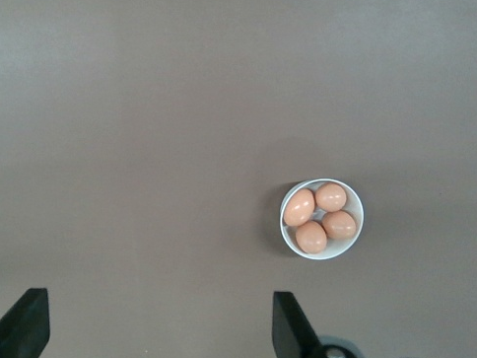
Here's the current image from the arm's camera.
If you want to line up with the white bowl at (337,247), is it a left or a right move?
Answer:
Right, I think.
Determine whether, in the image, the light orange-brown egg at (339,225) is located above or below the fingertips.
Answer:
In the image, the light orange-brown egg at (339,225) is above the fingertips.
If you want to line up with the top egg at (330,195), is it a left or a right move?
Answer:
Right, I think.
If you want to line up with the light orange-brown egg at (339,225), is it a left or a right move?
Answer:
Right, I think.
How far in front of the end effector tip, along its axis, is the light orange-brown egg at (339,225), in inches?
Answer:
Close to 14.3 inches.
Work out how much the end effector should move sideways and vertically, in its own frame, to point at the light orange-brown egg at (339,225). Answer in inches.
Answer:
Move the gripper 8.9 inches right and 2.9 inches down.
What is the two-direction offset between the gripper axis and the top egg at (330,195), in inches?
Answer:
The alignment correction needed for the top egg at (330,195) in the gripper's own frame is 8.3 inches right and 1.3 inches down.
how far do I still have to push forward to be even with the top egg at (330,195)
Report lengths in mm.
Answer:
Around 364 millimetres forward.
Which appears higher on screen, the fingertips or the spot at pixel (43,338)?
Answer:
The fingertips are higher in the shot.
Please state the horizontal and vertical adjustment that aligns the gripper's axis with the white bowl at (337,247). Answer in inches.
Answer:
The in-plane displacement from the gripper axis to the white bowl at (337,247) amounts to 8.9 inches right and 4.3 inches down.
